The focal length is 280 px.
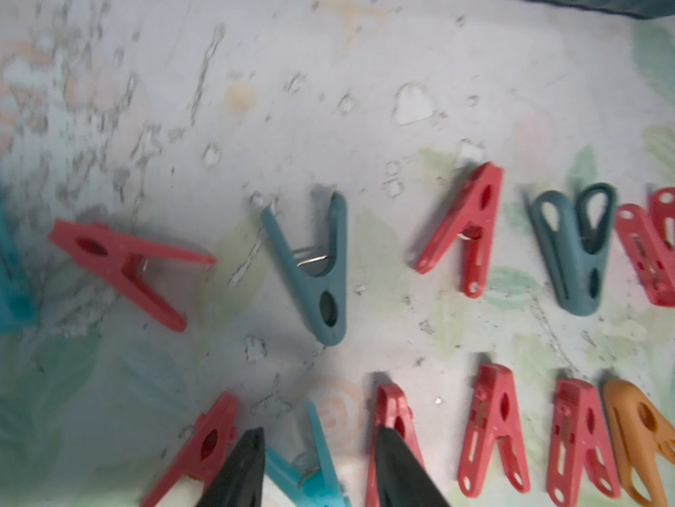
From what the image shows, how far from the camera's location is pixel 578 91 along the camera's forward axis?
157 millimetres

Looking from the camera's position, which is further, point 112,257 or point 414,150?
point 414,150

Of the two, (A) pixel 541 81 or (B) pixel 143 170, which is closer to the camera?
(B) pixel 143 170

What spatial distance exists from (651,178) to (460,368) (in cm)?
14.4

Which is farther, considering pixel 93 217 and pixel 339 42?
pixel 339 42

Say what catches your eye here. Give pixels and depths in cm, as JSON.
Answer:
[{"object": "light-blue clothespin", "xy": [327, 486], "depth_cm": 11.3}]

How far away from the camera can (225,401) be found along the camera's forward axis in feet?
0.351

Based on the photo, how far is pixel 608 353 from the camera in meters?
0.155

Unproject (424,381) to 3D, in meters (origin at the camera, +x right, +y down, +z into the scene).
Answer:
(0.040, 0.056, 0.132)

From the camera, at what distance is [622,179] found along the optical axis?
0.161 m

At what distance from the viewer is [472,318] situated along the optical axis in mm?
139

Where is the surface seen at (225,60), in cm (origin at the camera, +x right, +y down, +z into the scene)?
(-4.8, -7.6, 12.1)

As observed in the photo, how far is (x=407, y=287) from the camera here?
0.132 m

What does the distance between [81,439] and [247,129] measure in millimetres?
132

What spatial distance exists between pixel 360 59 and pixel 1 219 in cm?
15.6

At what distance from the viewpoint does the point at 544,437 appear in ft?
0.474

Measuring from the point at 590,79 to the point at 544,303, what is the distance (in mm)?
111

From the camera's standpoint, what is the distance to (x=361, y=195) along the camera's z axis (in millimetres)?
130
